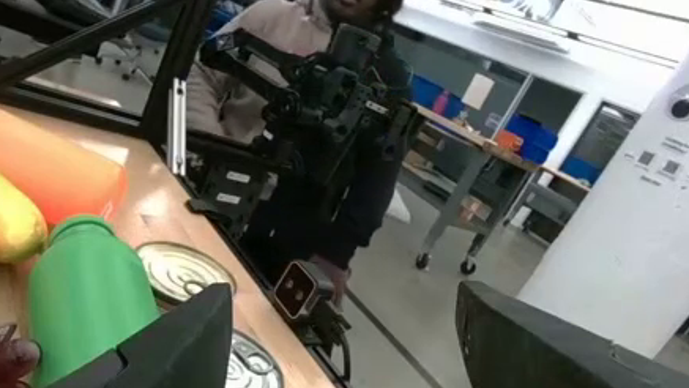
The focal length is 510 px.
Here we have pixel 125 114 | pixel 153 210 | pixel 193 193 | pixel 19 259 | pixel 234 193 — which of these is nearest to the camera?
pixel 19 259

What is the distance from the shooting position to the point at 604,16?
15.578 ft

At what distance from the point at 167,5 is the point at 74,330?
570 millimetres

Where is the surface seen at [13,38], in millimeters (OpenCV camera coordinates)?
(-677, -318, 989)

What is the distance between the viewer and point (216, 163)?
0.848 meters

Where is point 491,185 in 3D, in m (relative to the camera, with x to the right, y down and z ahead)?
(1.142, -0.064, 4.151)

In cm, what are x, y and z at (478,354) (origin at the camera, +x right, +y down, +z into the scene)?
(2.5, 3.0, 9.7)

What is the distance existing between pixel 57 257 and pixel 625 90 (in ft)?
16.718

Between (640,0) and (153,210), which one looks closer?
(153,210)

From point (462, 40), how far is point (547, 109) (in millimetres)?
1023

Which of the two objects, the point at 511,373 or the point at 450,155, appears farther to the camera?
the point at 450,155

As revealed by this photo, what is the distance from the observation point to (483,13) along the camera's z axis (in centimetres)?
491.8

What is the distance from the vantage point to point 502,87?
16.436ft

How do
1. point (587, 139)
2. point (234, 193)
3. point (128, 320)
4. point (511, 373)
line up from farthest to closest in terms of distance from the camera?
1. point (587, 139)
2. point (234, 193)
3. point (128, 320)
4. point (511, 373)

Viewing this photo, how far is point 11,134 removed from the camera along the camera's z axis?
37.1 cm

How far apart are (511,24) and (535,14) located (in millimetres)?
243

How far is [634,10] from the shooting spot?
4616mm

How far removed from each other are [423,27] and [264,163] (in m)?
4.610

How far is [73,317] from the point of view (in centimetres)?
24.7

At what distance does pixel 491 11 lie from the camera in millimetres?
4883

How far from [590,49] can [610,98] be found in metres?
0.468

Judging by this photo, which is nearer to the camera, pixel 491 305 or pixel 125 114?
pixel 491 305

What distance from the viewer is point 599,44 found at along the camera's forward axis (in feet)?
15.327
